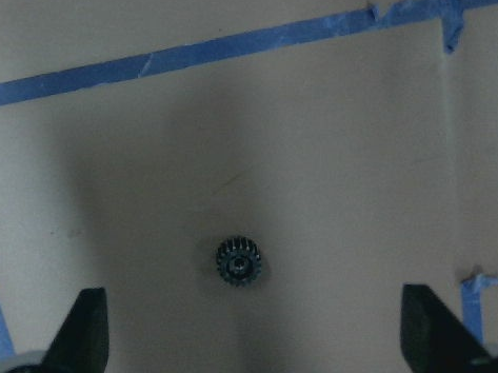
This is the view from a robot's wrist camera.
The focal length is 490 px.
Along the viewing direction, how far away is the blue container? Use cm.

Not found.

